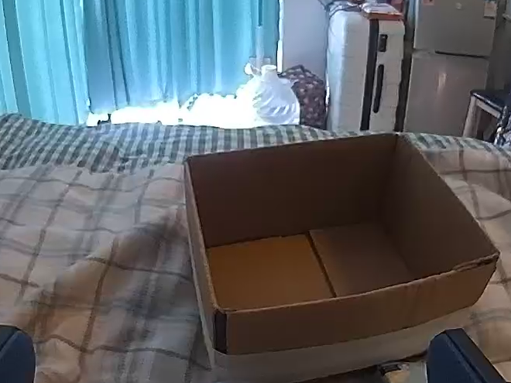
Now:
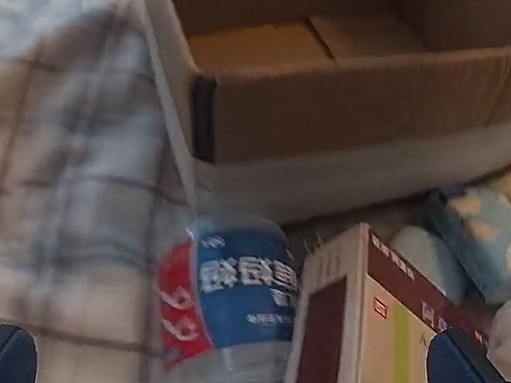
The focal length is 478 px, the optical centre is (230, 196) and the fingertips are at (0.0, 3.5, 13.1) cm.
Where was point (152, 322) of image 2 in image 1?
out of view
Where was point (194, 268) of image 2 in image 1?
out of view
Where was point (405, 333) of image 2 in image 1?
out of view
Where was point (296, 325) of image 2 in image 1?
out of view
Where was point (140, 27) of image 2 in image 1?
[184, 237]
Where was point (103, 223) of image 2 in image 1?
[156, 380]
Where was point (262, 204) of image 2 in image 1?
[256, 376]
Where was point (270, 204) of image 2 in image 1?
[262, 376]
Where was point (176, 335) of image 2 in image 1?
out of view
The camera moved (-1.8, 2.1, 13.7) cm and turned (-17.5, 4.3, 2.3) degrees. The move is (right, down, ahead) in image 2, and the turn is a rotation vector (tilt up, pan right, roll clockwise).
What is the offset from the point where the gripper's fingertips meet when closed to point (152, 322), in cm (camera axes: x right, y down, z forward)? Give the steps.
Same point in image 1: out of view, so can't triangulate
Depth ≈ 19.8 cm
Right of the camera ≈ -3.3 cm
Down from the camera ≈ 5.4 cm
Offset = (right, down, depth) − fingertips = (-3.3, 5.4, 19.8) − (0.0, 3.5, 13.1) = (-3.3, 1.9, 6.7) cm
Between the fingers? no
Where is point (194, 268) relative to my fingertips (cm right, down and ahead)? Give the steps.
Same point in image 1: out of view, so can't triangulate
Depth ≈ 18.4 cm
Right of the camera = (x − centre x) × depth ÷ focal length = (194 − 230) × 18.4 ÷ 478 = -1.4 cm
Down from the camera = (y − centre y) × depth ÷ focal length = (268 − 196) × 18.4 ÷ 478 = 2.8 cm
Offset = (right, down, depth) − fingertips = (-1.4, 2.8, 18.4) − (0.0, 3.5, 13.1) = (-1.4, -0.7, 5.3) cm
Between the fingers? no
